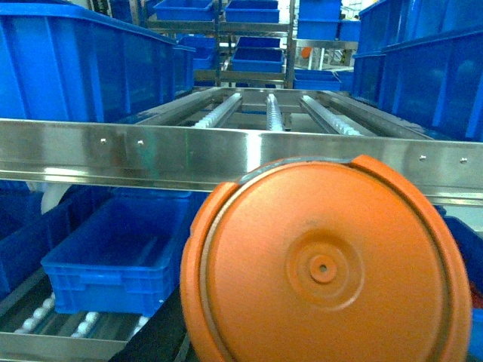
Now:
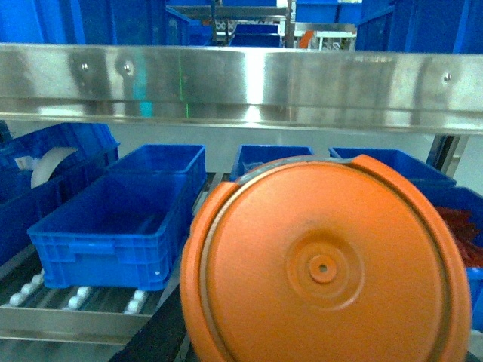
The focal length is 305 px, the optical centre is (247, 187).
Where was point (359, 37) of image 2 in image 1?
[356, 70]
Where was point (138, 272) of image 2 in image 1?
[143, 300]
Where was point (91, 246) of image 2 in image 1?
[100, 277]
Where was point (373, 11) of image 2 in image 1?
[369, 48]
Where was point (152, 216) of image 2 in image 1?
[155, 238]
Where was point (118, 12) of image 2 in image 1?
[131, 75]
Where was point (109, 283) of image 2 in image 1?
[116, 310]
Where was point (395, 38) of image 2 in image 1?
[386, 84]
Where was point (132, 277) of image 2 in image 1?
[137, 304]
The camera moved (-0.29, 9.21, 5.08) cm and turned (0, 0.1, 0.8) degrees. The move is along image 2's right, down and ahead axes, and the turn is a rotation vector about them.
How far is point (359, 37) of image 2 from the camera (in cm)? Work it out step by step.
Same point in image 1: (356, 70)
Lens distortion: small
Without the rotation = (356, 70) rotated by (0, -0.1, -0.8) degrees = (354, 69)
Disparity in y = 69 − 37 = 32 px
Pixels from centre = 69 − 187 = -118 px
Depth = (focal length × move down − pixels from centre × move ahead) / disparity = (305 × 9.21 − (-118) × 5.08) / 32 = (2809.05 − (-599.44)) / 32 = 3408.49 / 32 = 106.5 cm
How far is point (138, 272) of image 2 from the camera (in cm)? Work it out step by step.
Same point in image 1: (143, 300)
Lens distortion: small
Without the rotation = (143, 300) rotated by (0, -0.1, -0.8) degrees = (144, 302)
Disparity in y = 302 − 272 = 30 px
Pixels from centre = 302 − 187 = 115 px
Depth = (focal length × move down − pixels from centre × move ahead) / disparity = (305 × 9.21 − 115 × 5.08) / 30 = (2809.05 − 584.2) / 30 = 2224.85 / 30 = 74.2 cm
